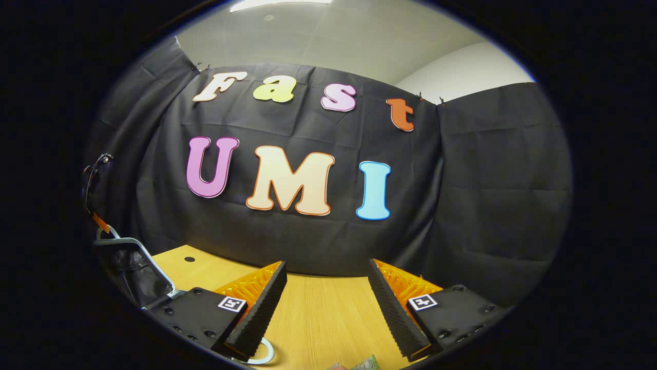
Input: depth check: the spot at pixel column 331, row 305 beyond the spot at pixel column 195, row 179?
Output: No.
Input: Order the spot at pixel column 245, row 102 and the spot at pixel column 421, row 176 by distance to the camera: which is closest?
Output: spot at pixel column 245, row 102
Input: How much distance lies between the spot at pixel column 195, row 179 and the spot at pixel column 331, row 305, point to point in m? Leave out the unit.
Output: 0.803
